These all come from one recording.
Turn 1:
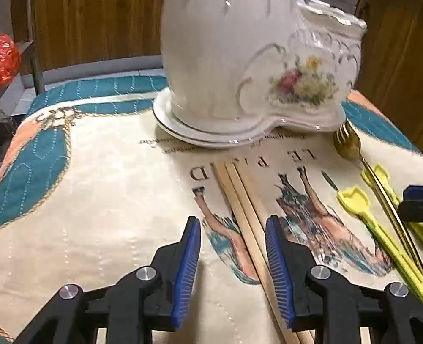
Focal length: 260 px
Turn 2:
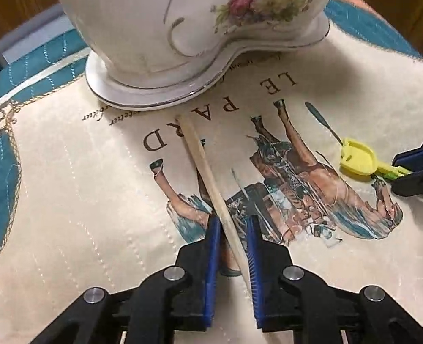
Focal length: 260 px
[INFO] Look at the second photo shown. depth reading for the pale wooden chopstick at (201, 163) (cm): 14.2
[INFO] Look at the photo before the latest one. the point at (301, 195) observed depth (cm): 17.7
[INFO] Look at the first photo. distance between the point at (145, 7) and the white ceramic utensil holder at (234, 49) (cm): 144.3
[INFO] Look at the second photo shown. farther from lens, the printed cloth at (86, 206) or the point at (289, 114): point at (289, 114)
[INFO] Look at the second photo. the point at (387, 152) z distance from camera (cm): 14.0
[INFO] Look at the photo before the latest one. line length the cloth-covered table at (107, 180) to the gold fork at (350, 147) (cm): 20.3
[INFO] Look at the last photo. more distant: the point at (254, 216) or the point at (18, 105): point at (18, 105)
